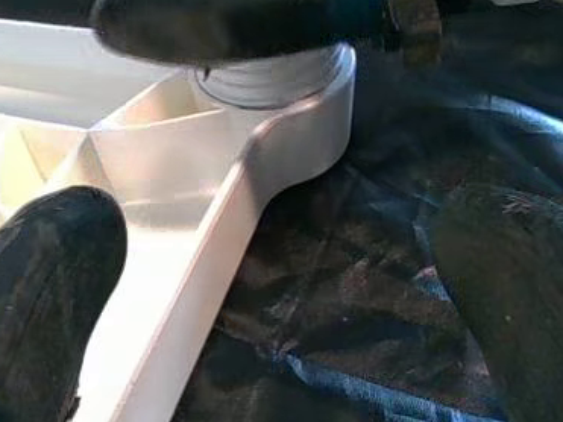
Could you tell me how far apart pixel [322, 343] and pixel [519, 258] really are? about 99 mm
depth from camera for pixel [270, 128] about 189 mm
Say which is nearer to the lens: pixel [258, 85] or pixel [559, 67]. pixel [258, 85]
